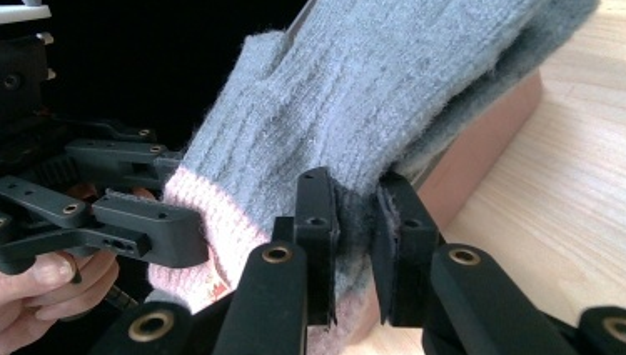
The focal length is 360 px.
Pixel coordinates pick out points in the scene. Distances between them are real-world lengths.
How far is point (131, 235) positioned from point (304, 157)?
0.071m

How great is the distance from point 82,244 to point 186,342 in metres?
0.105

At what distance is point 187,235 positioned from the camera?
0.430 feet

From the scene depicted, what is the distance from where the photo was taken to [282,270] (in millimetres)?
63

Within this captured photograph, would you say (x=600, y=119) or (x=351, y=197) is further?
(x=600, y=119)

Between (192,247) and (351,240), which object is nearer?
(351,240)

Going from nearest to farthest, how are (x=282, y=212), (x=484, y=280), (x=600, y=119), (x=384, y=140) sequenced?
1. (x=484, y=280)
2. (x=384, y=140)
3. (x=282, y=212)
4. (x=600, y=119)

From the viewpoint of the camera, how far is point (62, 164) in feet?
0.551

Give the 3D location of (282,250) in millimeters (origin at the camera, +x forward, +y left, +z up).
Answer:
(69, 6, -14)

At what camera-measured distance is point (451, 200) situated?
0.770ft

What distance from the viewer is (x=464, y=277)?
6.1 centimetres

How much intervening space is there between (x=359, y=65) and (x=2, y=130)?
16.7cm

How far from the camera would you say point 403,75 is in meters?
0.088

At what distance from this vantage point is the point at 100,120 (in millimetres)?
191

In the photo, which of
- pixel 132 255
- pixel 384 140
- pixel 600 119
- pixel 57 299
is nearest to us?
pixel 384 140

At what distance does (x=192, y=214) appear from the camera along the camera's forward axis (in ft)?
0.422

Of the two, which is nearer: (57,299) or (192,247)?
(192,247)

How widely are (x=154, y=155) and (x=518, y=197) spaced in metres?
0.216

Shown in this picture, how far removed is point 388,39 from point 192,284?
4.82 inches

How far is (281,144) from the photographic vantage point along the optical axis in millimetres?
121

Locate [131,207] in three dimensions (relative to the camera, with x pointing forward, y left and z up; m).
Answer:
(0.131, 0.066, -0.011)

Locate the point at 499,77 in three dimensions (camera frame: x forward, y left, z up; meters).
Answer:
(0.081, -0.042, 0.023)

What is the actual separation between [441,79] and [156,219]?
0.102 m
